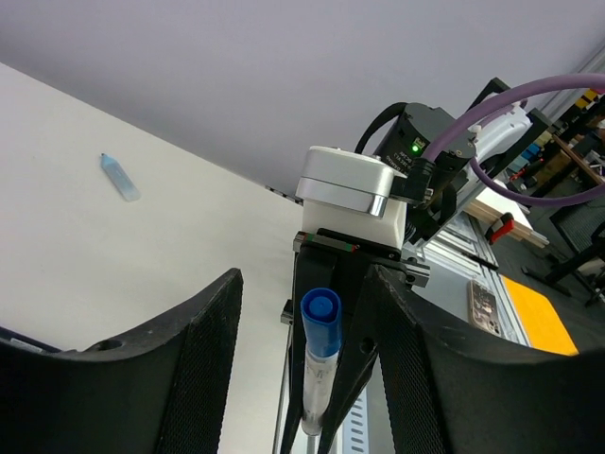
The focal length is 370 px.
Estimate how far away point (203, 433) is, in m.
0.10
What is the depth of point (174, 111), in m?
0.73
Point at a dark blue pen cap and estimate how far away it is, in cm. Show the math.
Position in the image: (319, 305)
Endpoints: (302, 323), (340, 321)
Span in the image = sqrt((340 - 302)**2 + (323 - 321)**2) = 38 px
Actual span ~ 1.4 cm
Depth = focal length * actual span / span in the image = 370 * 1.4 / 38 = 13.6 cm
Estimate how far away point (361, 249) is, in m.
0.21
